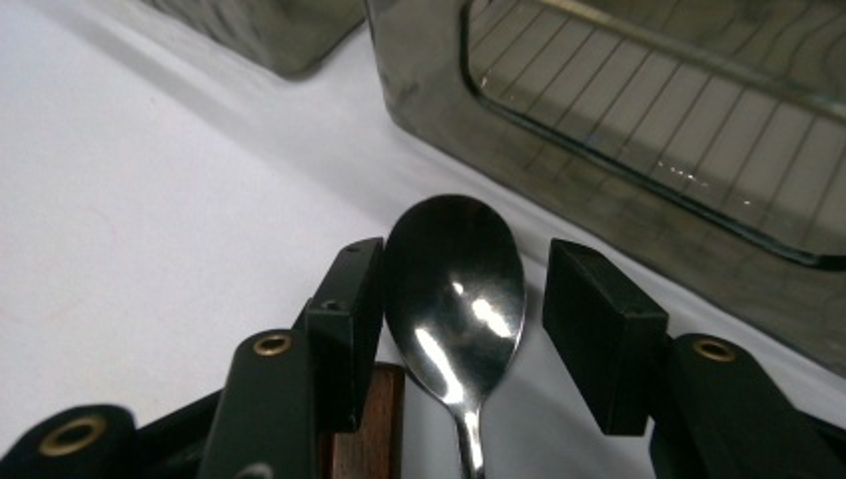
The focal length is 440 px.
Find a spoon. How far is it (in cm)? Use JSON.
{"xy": [453, 266], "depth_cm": 9.0}
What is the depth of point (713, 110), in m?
0.069
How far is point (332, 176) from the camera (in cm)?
13.9
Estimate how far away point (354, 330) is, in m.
0.068
